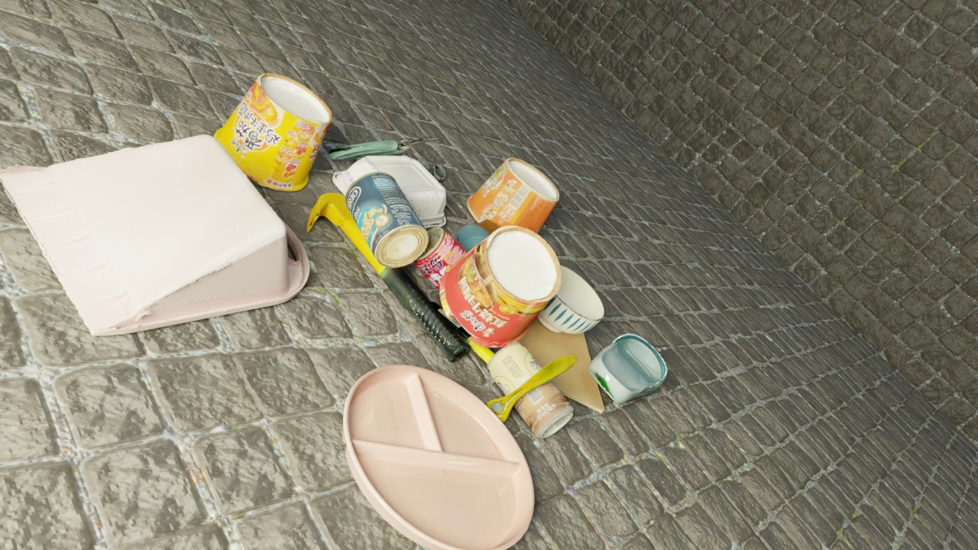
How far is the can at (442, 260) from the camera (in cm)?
97.5
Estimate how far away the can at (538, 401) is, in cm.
89.2
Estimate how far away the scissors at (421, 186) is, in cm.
124.9
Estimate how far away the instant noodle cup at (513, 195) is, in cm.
129.7
